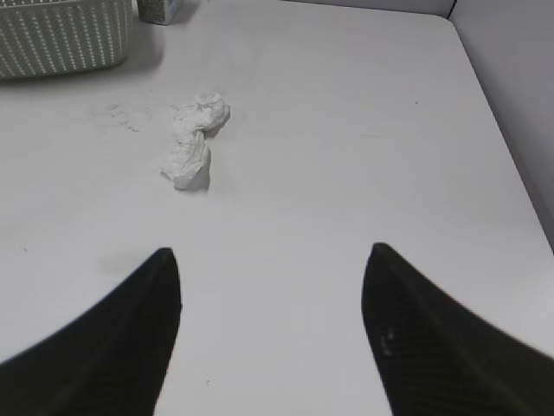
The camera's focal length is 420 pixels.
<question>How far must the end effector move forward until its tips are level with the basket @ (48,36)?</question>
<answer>about 14.8 inches</answer>
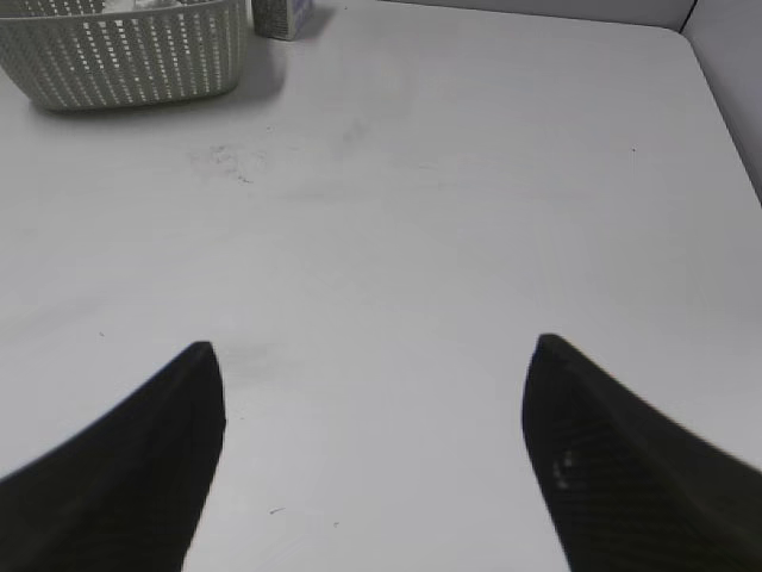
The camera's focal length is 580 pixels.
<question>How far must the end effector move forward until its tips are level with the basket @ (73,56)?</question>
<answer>about 15.0 inches</answer>
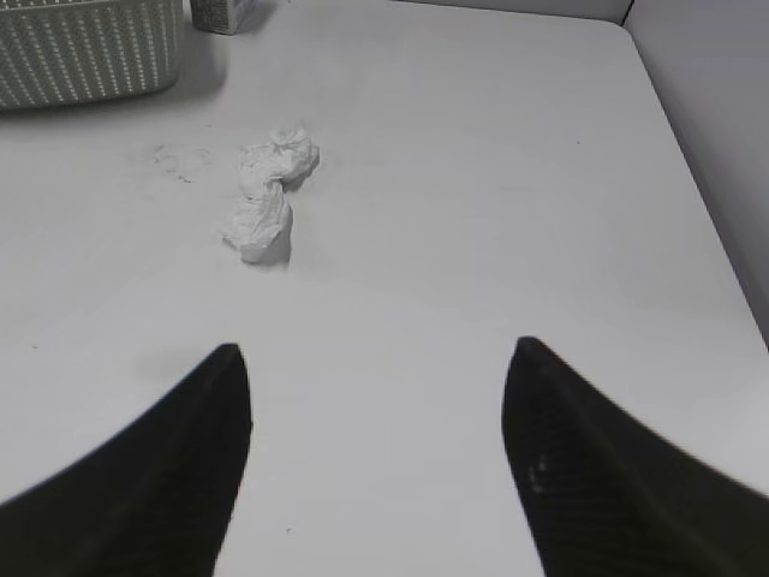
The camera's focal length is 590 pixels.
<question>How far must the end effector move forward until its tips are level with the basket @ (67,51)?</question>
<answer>about 14.8 inches</answer>
